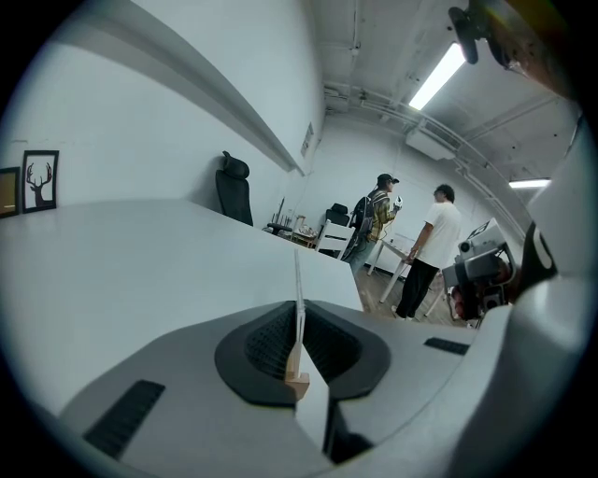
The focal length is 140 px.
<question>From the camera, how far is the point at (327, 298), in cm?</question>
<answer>Approx. 29.7 cm.</answer>
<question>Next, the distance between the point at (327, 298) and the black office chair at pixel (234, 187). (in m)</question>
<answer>Approx. 0.932 m.</answer>
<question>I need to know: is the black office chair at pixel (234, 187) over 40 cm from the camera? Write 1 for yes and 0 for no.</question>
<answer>1</answer>
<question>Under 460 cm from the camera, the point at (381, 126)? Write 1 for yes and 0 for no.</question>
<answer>1</answer>
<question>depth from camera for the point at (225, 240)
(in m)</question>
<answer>Approx. 0.414 m.</answer>
